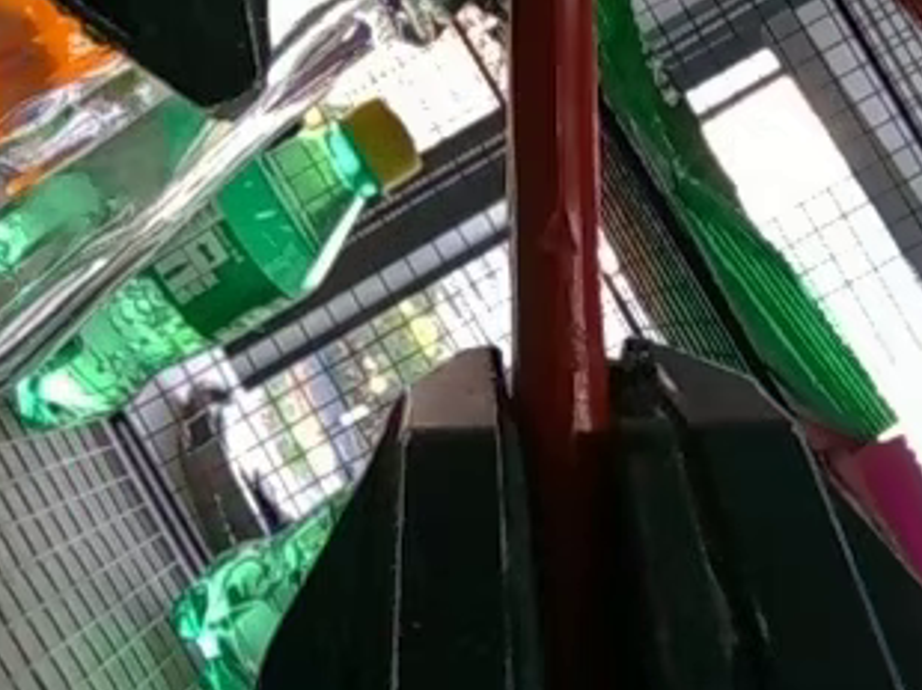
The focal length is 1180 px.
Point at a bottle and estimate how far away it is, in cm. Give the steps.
Pixel: (254, 251)
Edges: (79, 421), (394, 114)
Span in pixels = sqrt((394 - 79)^2 + (421 - 114)^2) = 440 px
Real span ≈ 14.8 cm
Depth = focal length * real span / span in pixels = 1180 * 14.8 / 440 = 39.7 cm
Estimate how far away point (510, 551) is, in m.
0.067
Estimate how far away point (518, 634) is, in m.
0.063
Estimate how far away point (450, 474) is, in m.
0.073
